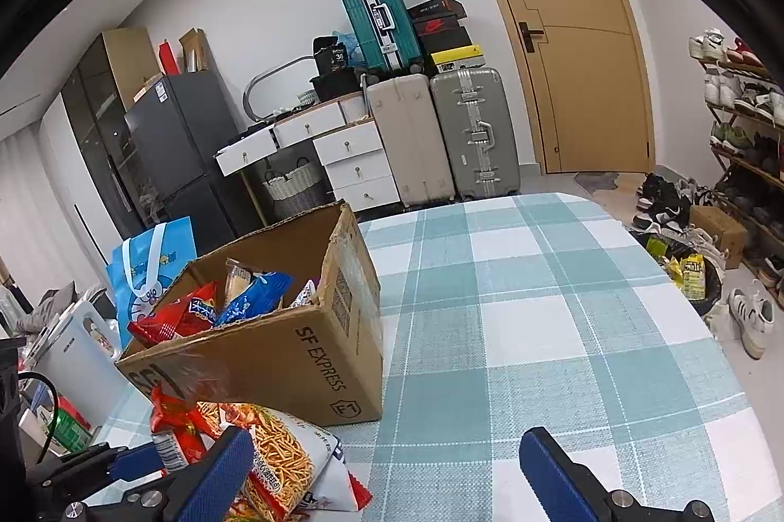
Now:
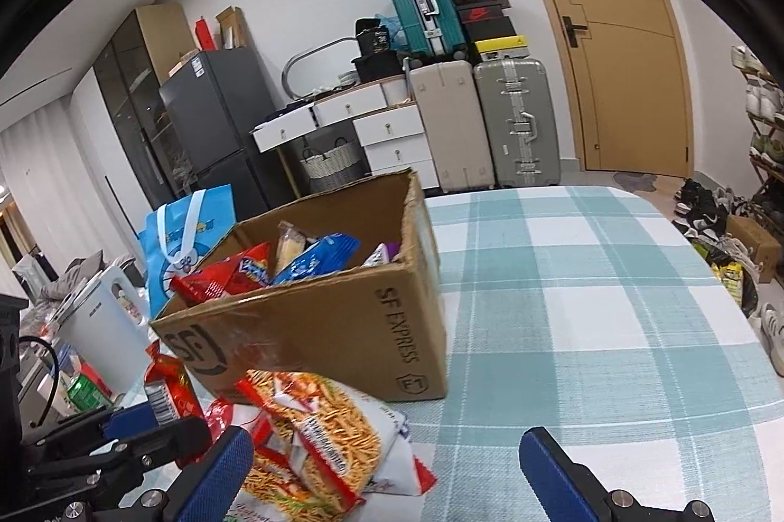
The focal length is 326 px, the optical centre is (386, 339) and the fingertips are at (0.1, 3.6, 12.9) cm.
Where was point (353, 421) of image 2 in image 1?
[286, 446]
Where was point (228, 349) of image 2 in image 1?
[183, 385]
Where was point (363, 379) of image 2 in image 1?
[301, 406]
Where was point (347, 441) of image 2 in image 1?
[279, 463]
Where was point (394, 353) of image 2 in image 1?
[323, 383]
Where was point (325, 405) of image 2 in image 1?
[261, 431]
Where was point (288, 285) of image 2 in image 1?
[223, 328]
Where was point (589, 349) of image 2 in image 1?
[523, 362]
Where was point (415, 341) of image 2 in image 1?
[338, 372]
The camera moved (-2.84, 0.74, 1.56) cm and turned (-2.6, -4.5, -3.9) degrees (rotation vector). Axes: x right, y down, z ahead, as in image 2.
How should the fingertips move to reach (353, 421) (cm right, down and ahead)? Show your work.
In image 1: (286, 446)
Lens distortion: too large to triangulate
Depth: about 14.0 cm
Right of the camera = (x - centre x) * depth / focal length = (353 - 386) * 14.0 / 326 = -1.4 cm
Down from the camera = (y - centre y) * depth / focal length = (421 - 339) * 14.0 / 326 = 3.5 cm
From the fingertips = (right, down, depth) - fingertips = (-1.4, 3.5, 14.0) - (0.1, 3.6, 12.9) = (-1.5, -0.1, 1.1) cm
If I closed now, would that point be between the fingertips? maybe
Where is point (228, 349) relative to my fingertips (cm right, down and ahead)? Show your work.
In image 1: (183, 385)
Lens distortion: too large to triangulate
Depth: about 19.7 cm
Right of the camera: about -10.5 cm
Down from the camera: about 0.7 cm
From the fingertips = (right, down, depth) - fingertips = (-10.5, 0.7, 19.7) - (0.1, 3.6, 12.9) = (-10.6, -2.9, 6.8) cm
If I closed now, would that point be between the fingertips? no
